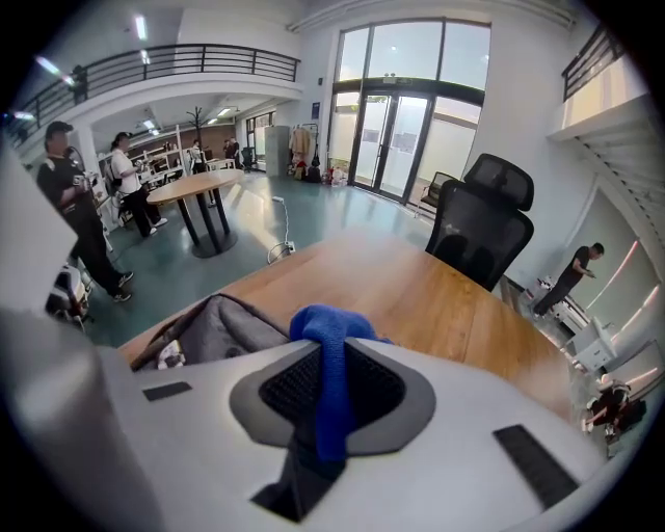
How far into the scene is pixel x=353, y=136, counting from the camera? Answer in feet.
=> 11.0 feet
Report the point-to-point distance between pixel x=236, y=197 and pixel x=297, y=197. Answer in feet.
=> 4.2 feet
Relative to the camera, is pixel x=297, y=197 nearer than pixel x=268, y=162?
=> yep
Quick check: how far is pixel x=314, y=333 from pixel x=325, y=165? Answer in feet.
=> 16.3 feet
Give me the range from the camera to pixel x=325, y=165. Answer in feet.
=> 13.7 feet
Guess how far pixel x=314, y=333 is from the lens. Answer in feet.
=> 0.3 feet
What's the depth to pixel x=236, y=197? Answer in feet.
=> 9.2 feet
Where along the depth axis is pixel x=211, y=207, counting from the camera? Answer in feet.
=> 8.2 feet
